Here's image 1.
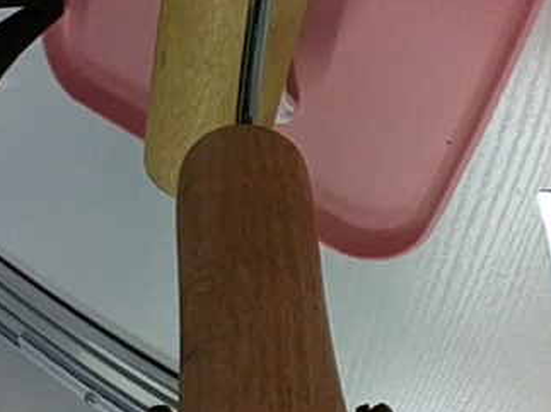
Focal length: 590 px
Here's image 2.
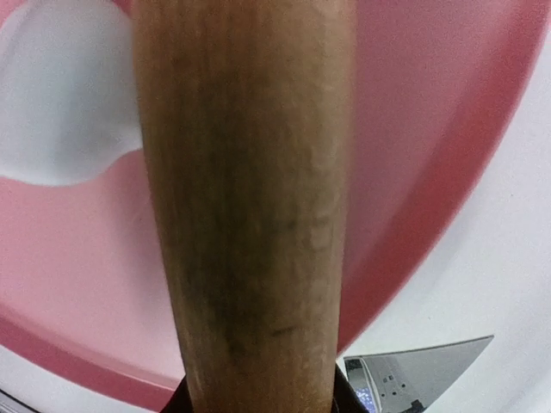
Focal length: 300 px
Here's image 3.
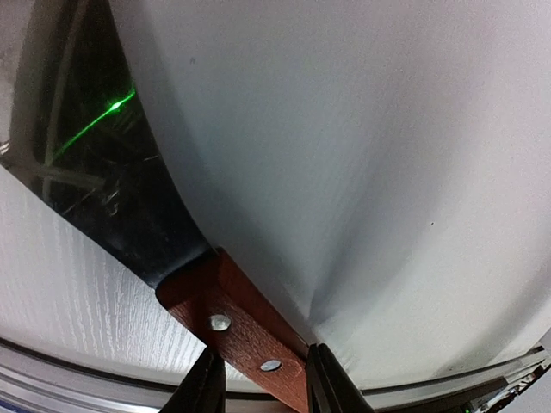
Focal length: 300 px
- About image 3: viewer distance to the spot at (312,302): 9.7 centimeters
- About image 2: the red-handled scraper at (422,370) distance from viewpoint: 12.4 centimeters
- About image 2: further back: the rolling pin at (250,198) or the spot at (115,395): the spot at (115,395)
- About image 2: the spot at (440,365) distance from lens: 12.4 centimeters
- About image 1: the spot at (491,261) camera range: 24.0 centimeters
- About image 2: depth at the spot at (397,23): 5.9 centimeters
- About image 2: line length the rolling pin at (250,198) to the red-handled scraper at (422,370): 14.2 centimeters
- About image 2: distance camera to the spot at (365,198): 8.5 centimeters
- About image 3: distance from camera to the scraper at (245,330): 7.8 centimeters
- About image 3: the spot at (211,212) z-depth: 7.4 centimeters
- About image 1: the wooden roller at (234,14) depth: 14.0 centimeters
